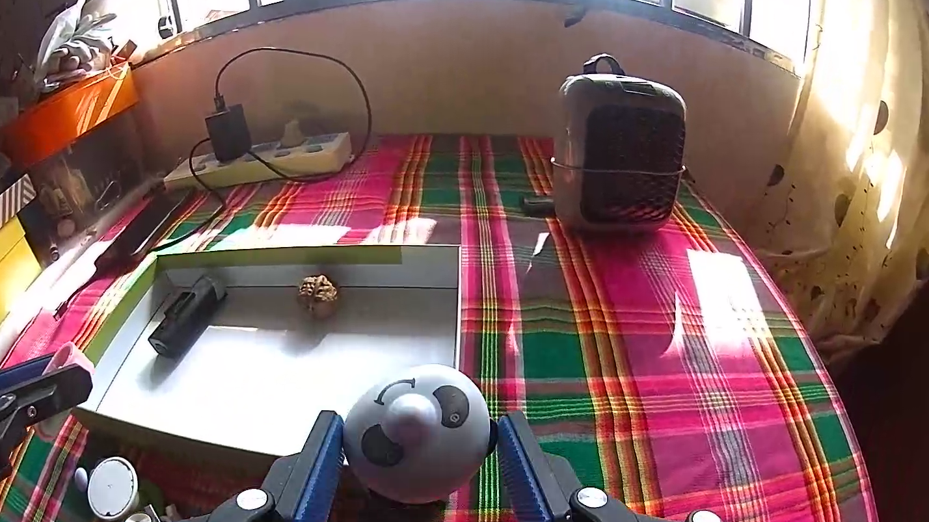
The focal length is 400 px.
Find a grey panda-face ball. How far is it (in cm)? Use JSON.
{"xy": [417, 435], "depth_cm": 10.7}
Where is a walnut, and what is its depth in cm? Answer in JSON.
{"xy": [316, 294], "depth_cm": 24.2}
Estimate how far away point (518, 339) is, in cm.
23.8
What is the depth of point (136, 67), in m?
0.430
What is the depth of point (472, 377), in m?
0.219
